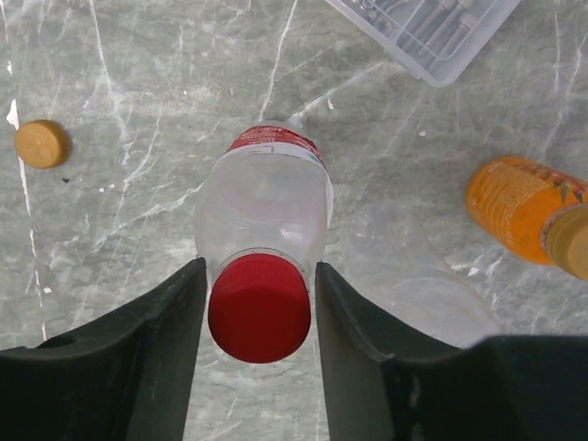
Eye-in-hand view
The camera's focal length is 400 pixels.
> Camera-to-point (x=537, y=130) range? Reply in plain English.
It's roughly 322mm from the lens.
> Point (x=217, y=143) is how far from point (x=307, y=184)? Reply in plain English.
About 163mm.
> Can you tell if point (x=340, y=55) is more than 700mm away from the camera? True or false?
false
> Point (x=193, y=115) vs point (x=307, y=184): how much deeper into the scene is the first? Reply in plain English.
Looks like 132mm.
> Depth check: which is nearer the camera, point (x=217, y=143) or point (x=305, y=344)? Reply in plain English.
That would be point (x=217, y=143).
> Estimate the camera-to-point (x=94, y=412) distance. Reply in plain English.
60mm.
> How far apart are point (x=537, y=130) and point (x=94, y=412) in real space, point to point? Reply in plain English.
approx 359mm
